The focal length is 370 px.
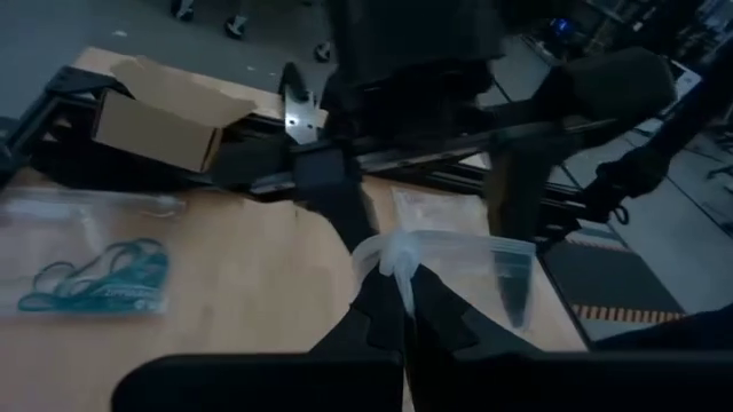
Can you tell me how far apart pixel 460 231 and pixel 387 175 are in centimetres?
15.2

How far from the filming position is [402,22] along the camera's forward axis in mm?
113

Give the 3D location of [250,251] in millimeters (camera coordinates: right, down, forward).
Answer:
(-138, 49, 429)

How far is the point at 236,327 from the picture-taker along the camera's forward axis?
14.26 inches

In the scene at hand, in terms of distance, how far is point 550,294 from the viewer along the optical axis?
0.579m

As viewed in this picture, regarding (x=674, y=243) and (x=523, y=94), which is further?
(x=523, y=94)

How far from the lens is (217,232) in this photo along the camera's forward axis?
0.430 metres

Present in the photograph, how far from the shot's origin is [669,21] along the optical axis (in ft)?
1.608

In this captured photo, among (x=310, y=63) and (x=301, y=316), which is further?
(x=310, y=63)

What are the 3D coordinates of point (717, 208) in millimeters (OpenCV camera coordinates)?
(3385, -4, 3562)

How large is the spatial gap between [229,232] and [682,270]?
299.5cm

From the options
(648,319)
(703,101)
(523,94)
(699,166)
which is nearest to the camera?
(703,101)

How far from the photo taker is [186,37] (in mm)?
2097

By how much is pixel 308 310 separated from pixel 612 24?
5.898 m

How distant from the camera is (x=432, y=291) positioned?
3.26 inches

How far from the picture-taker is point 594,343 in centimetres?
54.0

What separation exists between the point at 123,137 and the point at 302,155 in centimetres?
29.7
